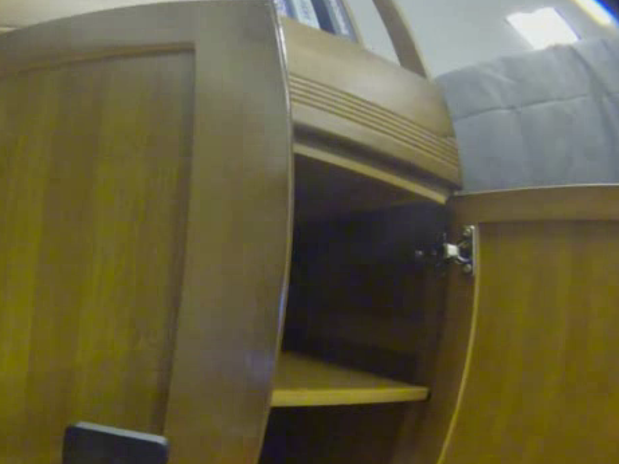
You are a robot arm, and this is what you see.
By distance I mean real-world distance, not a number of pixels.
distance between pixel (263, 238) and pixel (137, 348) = 2.0 inches
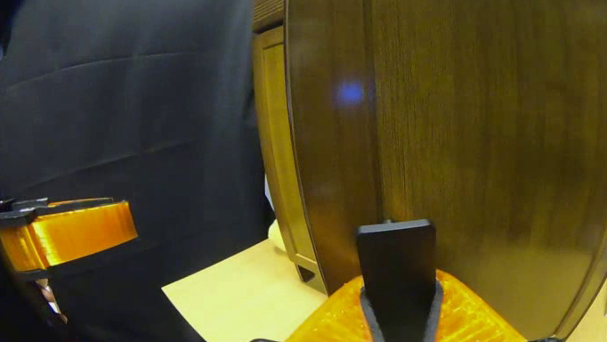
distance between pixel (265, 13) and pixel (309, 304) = 24.5 inches
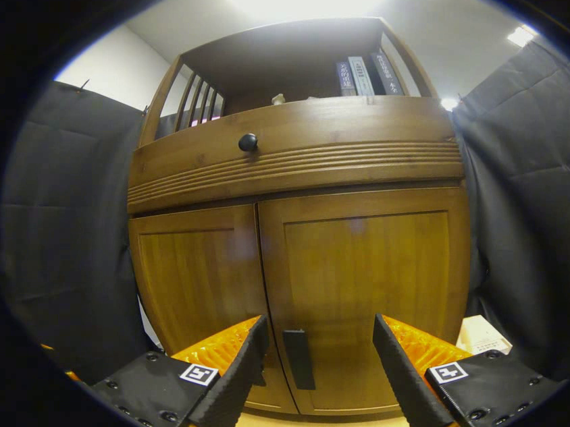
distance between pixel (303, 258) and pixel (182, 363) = 8.3 inches
